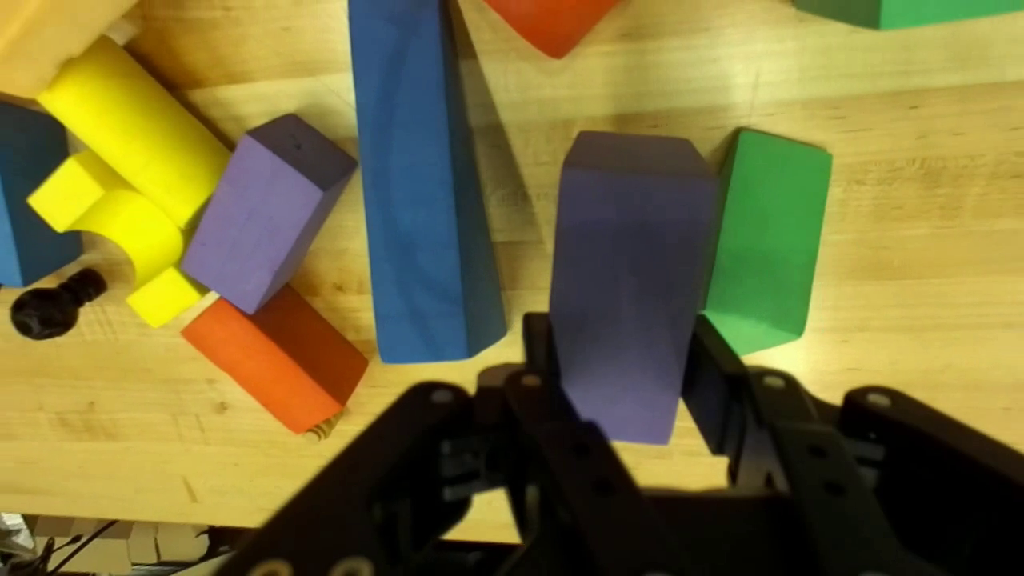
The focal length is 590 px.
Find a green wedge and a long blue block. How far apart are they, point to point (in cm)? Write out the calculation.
Green wedge: at (769, 239), depth ≈ 21.2 cm
Long blue block: at (413, 201), depth ≈ 21.8 cm
Difference across the image ≈ 13.0 cm
Depth difference = 21.8 − 21.2 = 0.6 cm
Straight-line distance = √(difference across the image² + depth difference²) = √(13.0² + 0.6²) = 13.0 cm
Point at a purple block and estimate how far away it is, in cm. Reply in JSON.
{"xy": [633, 265], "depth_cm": 14.2}
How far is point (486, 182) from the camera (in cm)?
25.5
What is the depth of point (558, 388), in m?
0.12
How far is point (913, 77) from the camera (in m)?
0.21
